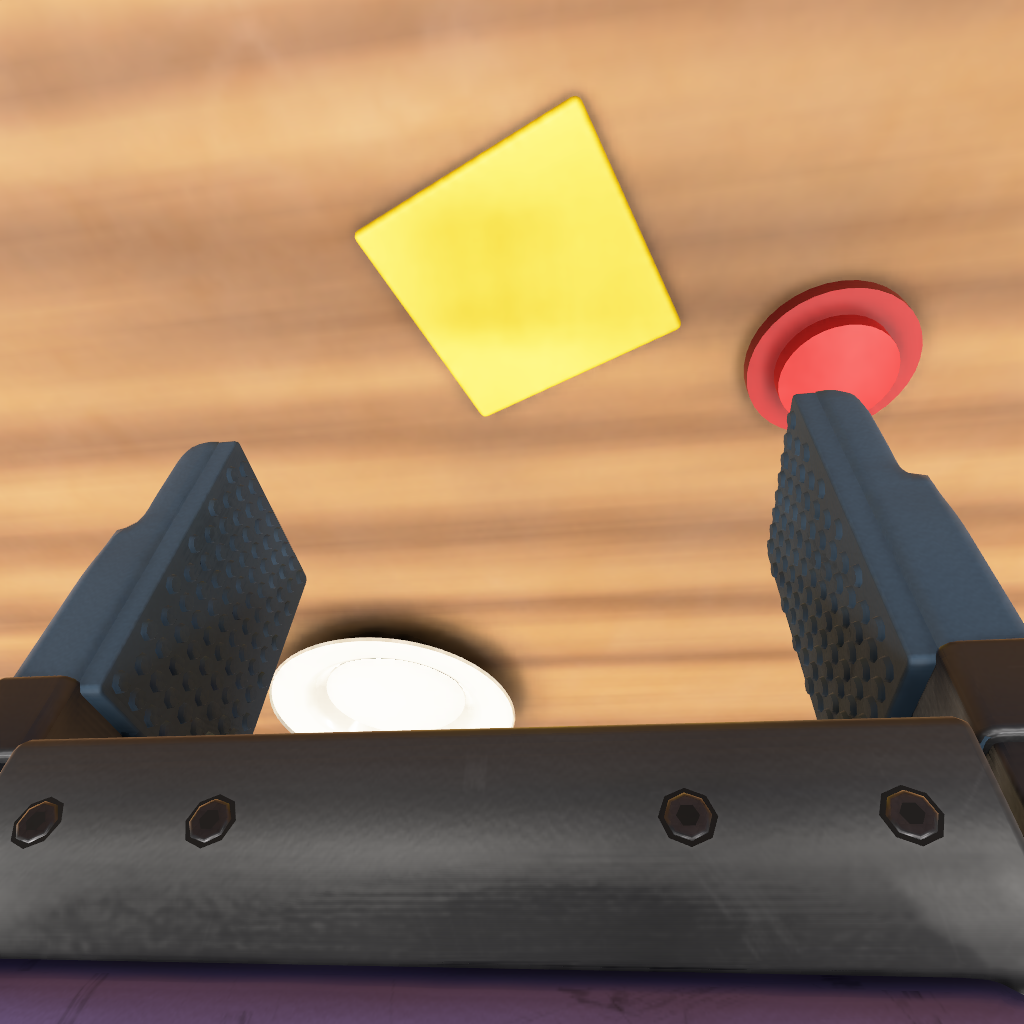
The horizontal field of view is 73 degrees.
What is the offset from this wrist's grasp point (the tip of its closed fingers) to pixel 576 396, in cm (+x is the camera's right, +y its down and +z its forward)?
(2.1, -3.5, 9.7)

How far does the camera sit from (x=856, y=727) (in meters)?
0.06

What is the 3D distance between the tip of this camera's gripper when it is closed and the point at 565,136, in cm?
10.0

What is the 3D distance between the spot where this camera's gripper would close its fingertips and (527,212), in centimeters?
9.4

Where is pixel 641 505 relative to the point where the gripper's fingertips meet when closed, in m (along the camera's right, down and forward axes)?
(0.048, 0.000, 0.128)

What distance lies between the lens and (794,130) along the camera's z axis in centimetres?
17.2

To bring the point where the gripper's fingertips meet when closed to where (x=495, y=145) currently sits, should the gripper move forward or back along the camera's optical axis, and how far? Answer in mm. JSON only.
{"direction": "forward", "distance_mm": 44}

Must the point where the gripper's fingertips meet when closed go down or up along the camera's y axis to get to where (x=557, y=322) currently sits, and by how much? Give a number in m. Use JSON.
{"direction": "up", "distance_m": 0.054}

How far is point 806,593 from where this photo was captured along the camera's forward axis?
109 mm

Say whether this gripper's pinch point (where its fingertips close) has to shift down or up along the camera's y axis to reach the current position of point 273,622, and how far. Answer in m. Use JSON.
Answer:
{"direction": "down", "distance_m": 0.024}

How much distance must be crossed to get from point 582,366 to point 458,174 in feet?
0.22

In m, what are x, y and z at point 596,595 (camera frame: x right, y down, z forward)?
(0.036, 0.036, 0.296)

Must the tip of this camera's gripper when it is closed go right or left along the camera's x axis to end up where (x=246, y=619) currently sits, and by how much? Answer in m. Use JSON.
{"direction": "left", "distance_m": 0.048}

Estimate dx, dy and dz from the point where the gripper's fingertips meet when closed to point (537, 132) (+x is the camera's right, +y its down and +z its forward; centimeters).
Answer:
(0.6, -9.1, 4.1)

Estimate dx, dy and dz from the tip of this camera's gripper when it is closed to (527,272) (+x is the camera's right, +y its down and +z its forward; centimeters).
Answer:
(0.4, -6.5, 6.5)

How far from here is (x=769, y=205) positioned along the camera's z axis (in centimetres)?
18.5

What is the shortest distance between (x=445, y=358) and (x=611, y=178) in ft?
0.23

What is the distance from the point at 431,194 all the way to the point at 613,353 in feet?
0.23

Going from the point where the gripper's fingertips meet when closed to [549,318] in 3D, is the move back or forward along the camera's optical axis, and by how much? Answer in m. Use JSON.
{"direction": "forward", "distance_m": 0.074}

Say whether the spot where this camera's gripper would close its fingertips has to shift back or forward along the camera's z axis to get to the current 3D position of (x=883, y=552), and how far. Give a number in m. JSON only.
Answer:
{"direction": "back", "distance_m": 0.046}
